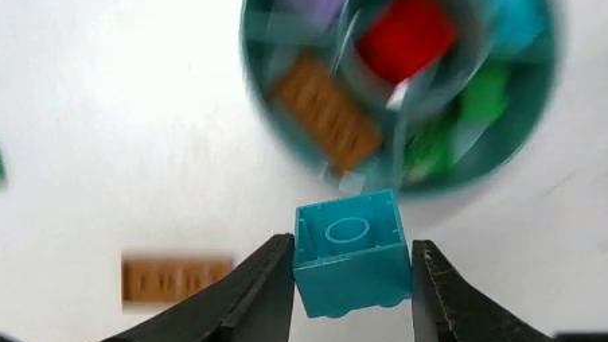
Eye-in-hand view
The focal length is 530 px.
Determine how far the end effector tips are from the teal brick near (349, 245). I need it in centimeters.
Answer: 0.2 centimetres.
